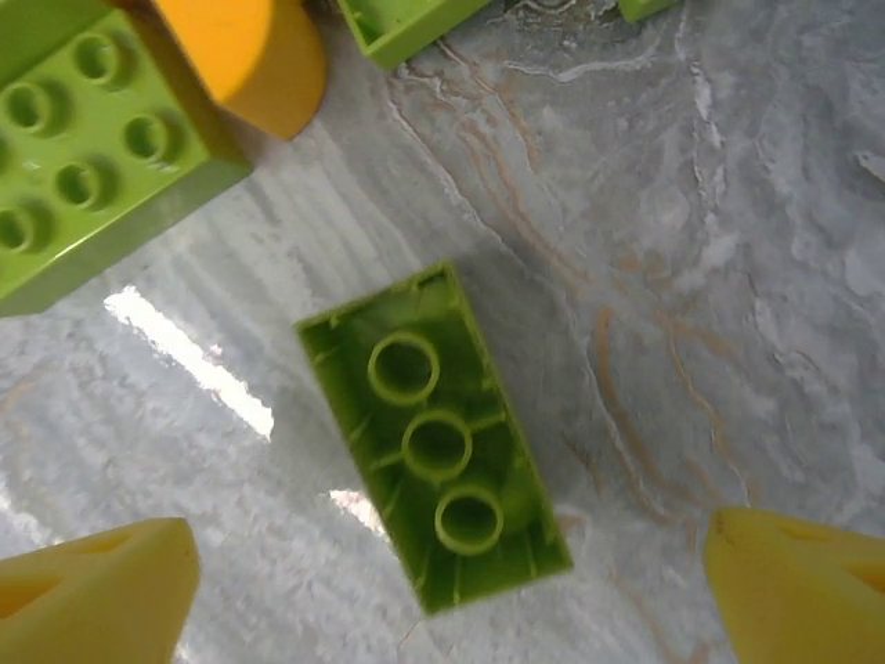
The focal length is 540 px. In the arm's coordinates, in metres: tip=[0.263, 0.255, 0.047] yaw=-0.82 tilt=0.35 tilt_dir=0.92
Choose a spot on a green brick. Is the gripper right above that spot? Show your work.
Green brick: at (432, 440)
Going straight down, the gripper lands at: (454, 507)
Gap right in the image ≈ -0.005 m
Gap up in the image ≈ 0.011 m
Image right, in the arm's axes = (cos(yaw), sin(yaw)) = (cos(-0.82), sin(-0.82)) = (0.682, -0.731)
Image up, in the arm's axes = (-sin(yaw), cos(yaw)) = (0.731, 0.682)
Move = gap right × image right + gap up × image up = -0.005 × (0.682, -0.731) + 0.011 × (0.731, 0.682) = (0.005, 0.011) m
Target = tip + move = (0.263, 0.255) + (0.005, 0.011) = (0.268, 0.266) m
Distance to move = √(0.005² + 0.011²) = 0.012 m
Lined up (within 0.02 m)? 0.012 < 0.02, so yes
